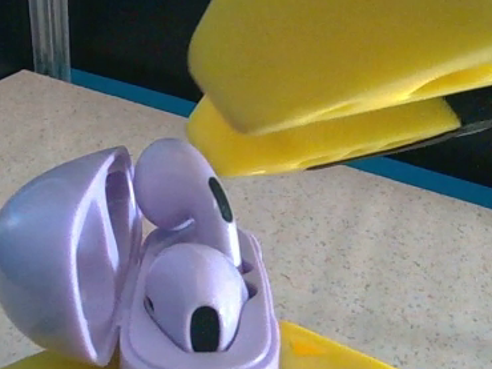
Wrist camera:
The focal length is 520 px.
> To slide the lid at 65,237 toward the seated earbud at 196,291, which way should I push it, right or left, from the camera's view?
right
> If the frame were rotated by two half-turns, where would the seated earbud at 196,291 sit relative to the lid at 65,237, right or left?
right
